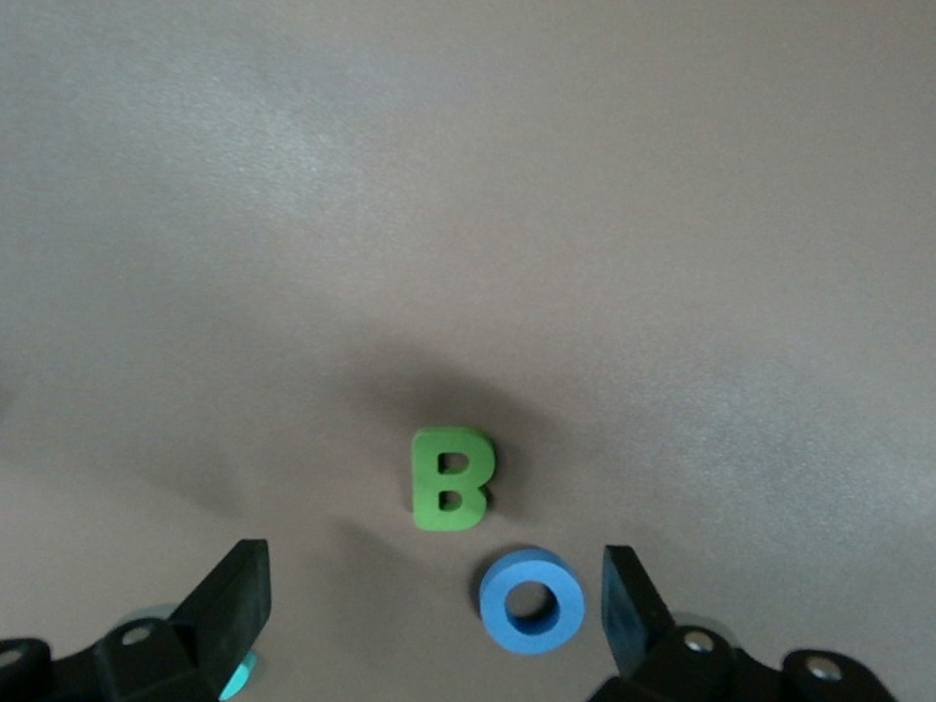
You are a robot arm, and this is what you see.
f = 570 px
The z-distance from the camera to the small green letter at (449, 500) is 18 centimeters.
